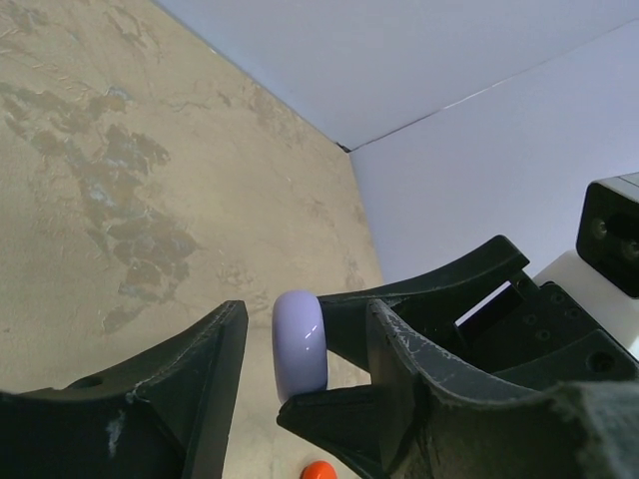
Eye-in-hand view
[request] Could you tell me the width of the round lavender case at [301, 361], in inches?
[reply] The round lavender case at [301, 361]: about 0.8 inches.
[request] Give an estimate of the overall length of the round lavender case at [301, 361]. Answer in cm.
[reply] It's about 4.0 centimeters long.
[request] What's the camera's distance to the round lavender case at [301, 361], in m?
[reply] Its depth is about 0.140 meters.
